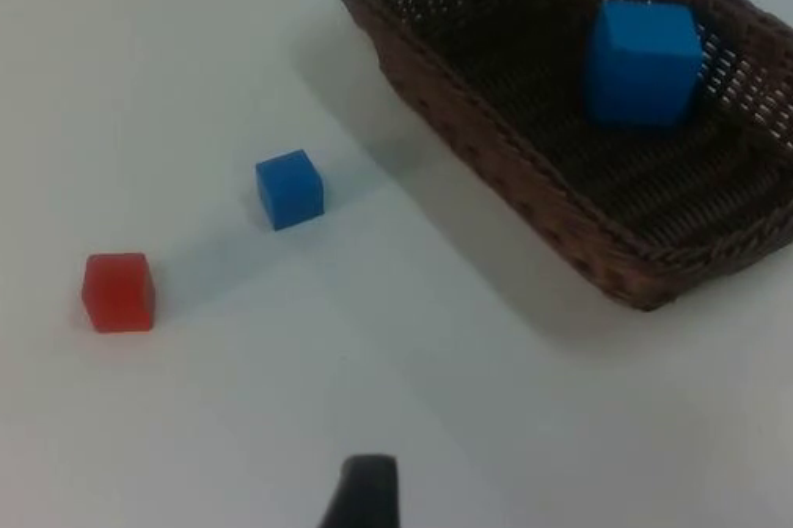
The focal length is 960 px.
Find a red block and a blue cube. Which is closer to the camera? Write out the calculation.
Red block: at (118, 288), depth ≈ 46.4 cm
Blue cube: at (644, 52), depth ≈ 51.9 cm
Depths: 46.4 < 51.9
Closer to the camera: red block
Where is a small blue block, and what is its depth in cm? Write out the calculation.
Pixel: (289, 181)
Edge pixels: (279, 157), (302, 221)
Apparent size = √((302 − 279)² + (221 − 157)²) = 68 px
Real size ≈ 3.7 cm
Distance = focal length × real size / apparent size = 960 × 3.7 / 68 = 52.2 cm
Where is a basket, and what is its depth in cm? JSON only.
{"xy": [473, 5], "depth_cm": 61.9}
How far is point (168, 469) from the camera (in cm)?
43.4
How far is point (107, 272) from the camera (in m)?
0.466
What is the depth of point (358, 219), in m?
0.532
